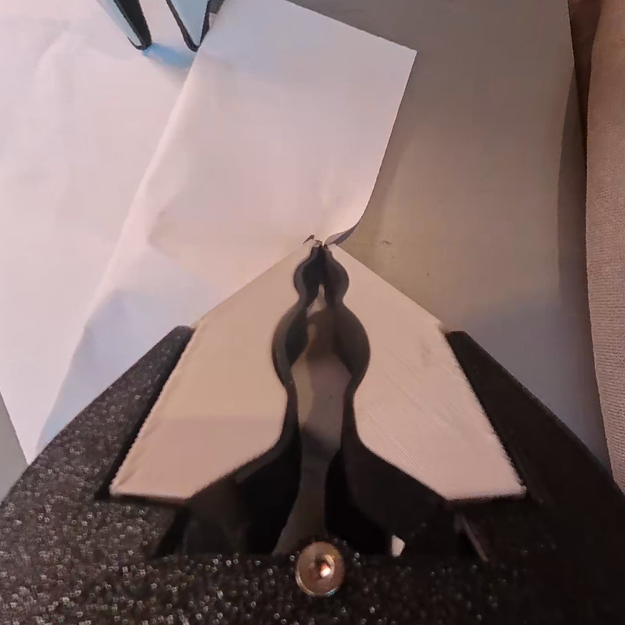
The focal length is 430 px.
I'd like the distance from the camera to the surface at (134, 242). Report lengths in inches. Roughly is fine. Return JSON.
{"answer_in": 6}
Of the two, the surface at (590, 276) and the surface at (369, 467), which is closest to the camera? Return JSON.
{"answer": "surface at (369, 467)"}
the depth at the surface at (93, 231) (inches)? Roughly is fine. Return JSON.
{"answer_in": 6}
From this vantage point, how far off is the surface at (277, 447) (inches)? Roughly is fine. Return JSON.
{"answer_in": 3}
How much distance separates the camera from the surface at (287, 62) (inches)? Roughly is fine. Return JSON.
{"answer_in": 6}
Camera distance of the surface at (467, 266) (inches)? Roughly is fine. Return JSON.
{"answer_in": 6}
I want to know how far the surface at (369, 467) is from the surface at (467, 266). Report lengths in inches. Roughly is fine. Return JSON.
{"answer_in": 4}
